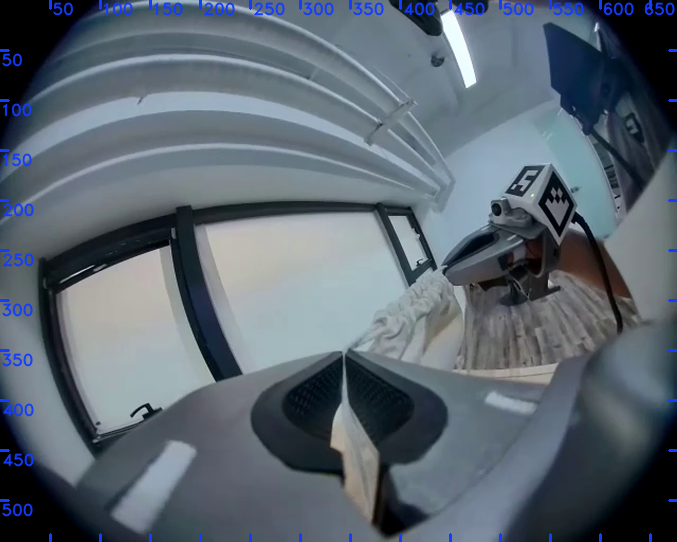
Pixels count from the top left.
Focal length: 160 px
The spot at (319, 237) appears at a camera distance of 111 centimeters.
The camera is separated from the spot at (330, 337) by 94 centimeters.
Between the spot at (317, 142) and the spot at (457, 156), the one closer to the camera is the spot at (317, 142).
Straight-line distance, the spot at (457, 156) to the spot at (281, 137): 317 centimeters.
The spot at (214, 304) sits 62 centimeters from the camera.
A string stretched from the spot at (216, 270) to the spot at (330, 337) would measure 73 centimeters.
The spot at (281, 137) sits 68 centimeters from the camera.
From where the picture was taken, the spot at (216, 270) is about 66 centimeters away.
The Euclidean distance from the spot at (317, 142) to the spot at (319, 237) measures 63 centimeters.
